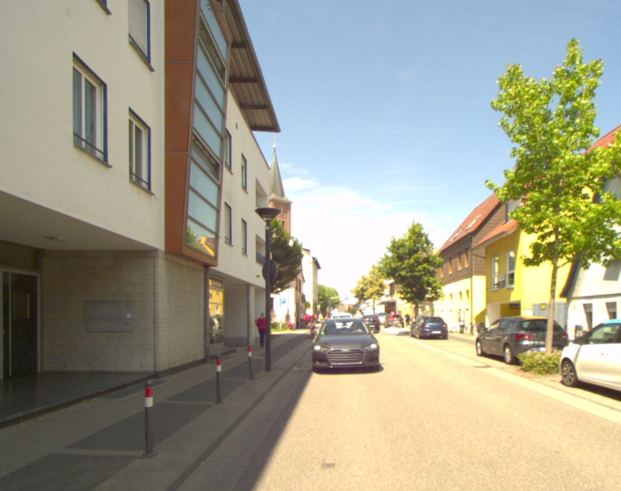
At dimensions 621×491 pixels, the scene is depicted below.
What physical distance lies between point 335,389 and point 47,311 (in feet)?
22.4

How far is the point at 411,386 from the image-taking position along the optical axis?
893 centimetres

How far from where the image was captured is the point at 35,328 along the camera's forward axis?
10.0m

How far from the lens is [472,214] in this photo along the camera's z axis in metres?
40.0

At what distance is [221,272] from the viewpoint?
49.6 ft

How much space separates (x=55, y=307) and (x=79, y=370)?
1.53 meters

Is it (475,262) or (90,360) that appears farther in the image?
(475,262)

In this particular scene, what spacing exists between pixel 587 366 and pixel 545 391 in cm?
117

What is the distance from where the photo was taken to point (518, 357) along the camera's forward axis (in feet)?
36.4

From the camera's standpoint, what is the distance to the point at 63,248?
30.7 ft

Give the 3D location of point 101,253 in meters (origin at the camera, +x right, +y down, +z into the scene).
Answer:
(-4.57, 0.24, 9.98)

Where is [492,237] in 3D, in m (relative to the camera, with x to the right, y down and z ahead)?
(10.18, -0.40, 23.35)

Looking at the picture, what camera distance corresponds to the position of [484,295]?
2776cm

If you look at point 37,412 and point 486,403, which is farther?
point 486,403

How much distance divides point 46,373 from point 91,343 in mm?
1116

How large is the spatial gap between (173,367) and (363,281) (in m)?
62.4

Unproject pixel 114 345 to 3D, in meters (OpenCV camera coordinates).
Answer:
(-4.45, 2.33, 9.91)

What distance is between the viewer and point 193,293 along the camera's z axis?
12329mm

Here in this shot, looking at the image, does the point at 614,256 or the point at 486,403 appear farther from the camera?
the point at 614,256

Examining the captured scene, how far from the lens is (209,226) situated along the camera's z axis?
13.3 metres

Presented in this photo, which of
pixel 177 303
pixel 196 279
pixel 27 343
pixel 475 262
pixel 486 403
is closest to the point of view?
pixel 486 403

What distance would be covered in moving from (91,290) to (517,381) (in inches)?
404

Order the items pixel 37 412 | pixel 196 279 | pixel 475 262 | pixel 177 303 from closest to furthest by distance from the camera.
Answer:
pixel 37 412, pixel 177 303, pixel 196 279, pixel 475 262
